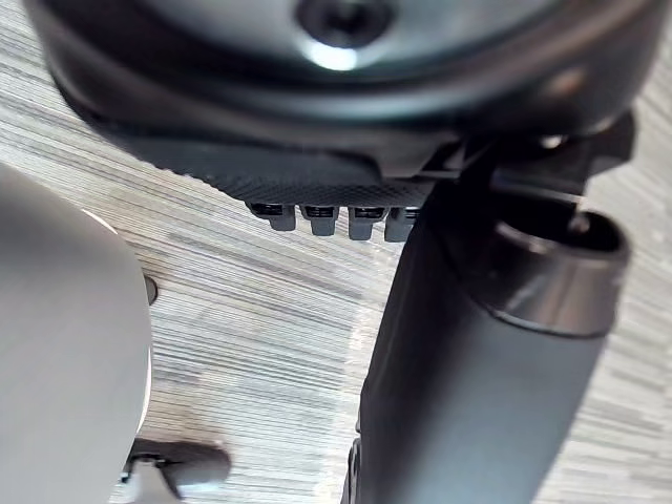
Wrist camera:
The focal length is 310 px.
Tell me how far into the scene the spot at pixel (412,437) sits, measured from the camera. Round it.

6 centimetres

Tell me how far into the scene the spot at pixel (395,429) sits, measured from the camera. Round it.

6 centimetres

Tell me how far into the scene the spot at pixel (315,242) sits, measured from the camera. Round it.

57 centimetres

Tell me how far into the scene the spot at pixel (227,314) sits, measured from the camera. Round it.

52 centimetres

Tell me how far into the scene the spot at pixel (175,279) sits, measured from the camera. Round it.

50 centimetres

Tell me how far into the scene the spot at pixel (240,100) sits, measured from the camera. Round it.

5 centimetres

